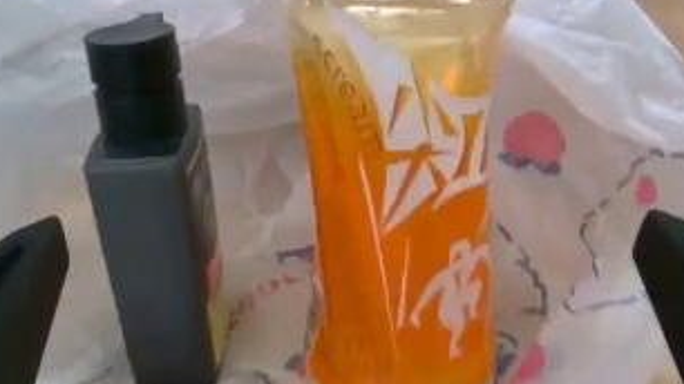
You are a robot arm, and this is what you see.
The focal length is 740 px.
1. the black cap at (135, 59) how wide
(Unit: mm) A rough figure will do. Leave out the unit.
21
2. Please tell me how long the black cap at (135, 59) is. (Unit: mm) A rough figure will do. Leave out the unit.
33
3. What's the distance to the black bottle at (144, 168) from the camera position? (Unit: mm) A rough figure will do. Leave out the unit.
196
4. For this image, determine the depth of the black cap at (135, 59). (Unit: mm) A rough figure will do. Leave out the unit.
191
